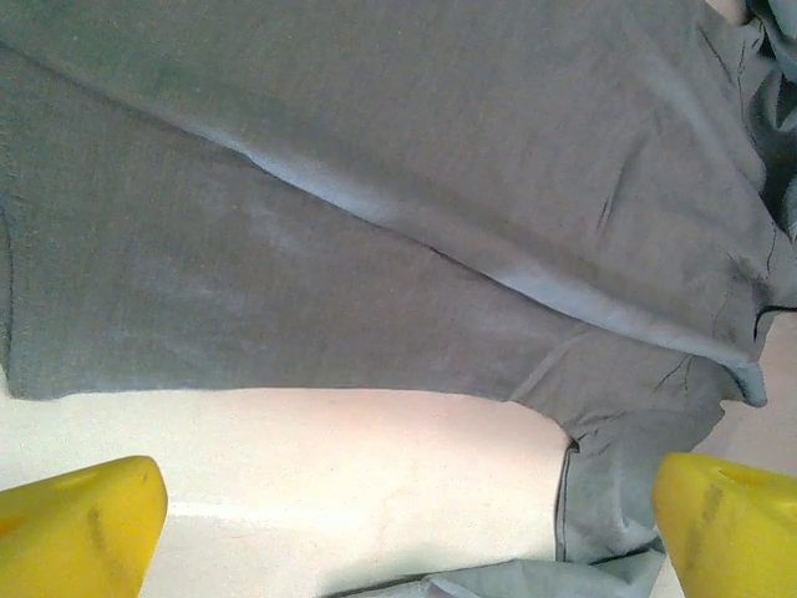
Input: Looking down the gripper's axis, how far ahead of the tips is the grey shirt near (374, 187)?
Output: 7.1 inches more.
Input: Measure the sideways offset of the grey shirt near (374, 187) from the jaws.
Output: For the grey shirt near (374, 187): 0.6 inches left.
